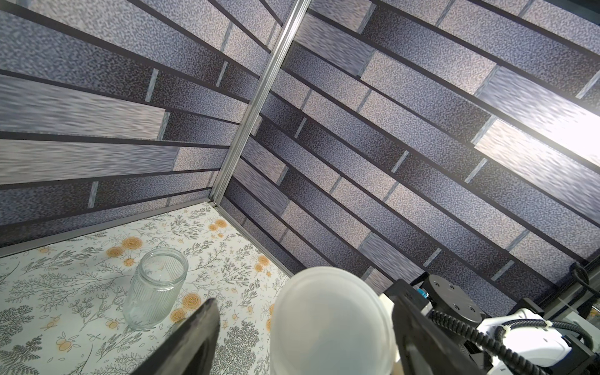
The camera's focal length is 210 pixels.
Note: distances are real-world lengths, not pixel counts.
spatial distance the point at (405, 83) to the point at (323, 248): 0.550 m
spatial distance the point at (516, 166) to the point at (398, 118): 0.306 m
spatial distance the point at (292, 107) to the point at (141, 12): 0.433 m
